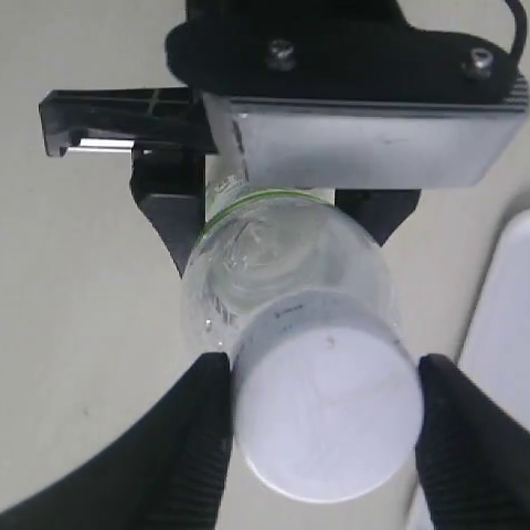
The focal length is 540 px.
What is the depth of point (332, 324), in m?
0.107
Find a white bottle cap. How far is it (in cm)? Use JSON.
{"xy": [328, 400], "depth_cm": 10.8}
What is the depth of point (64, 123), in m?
0.187
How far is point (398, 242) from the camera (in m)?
0.361
